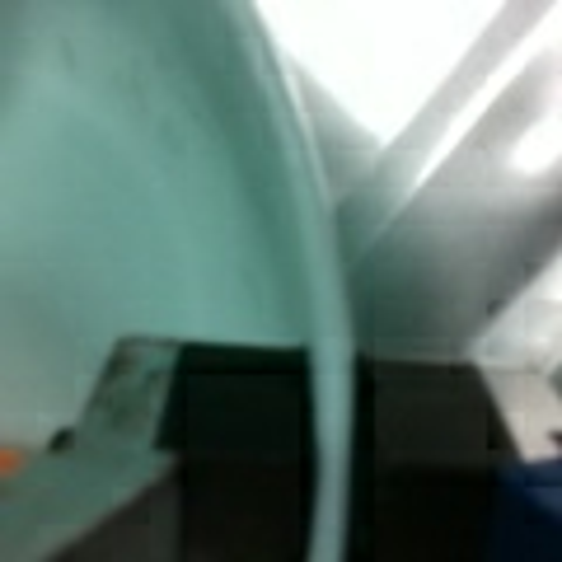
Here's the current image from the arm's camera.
Please tell me the depth of point (498, 166) as seen from the camera. (Unit: inches) Roughly is fine. Tell me briefly. Point (498, 166) lies at roughly 3 inches from the camera.
how far between point (437, 133) and point (480, 348)
(Unit: inches) Roughly is fine. Tell me briefly. Point (437, 133) and point (480, 348) are 1 inch apart.
How much distance separates the camera from point (470, 306) in inches? Roughly is fine. Tell me briefly. Point (470, 306) is at a depth of 4 inches.
Depth reading at point (428, 189) in inches? Roughly is fine. Tell me briefly. The camera's distance to point (428, 189) comes out to 3 inches.
Is point (480, 348) less than 2 inches away from where the picture was taken? No.
How far is point (503, 273) from me, looking through this camera in inches? Roughly is fine. Tell me briefly. The depth of point (503, 273) is 3 inches.
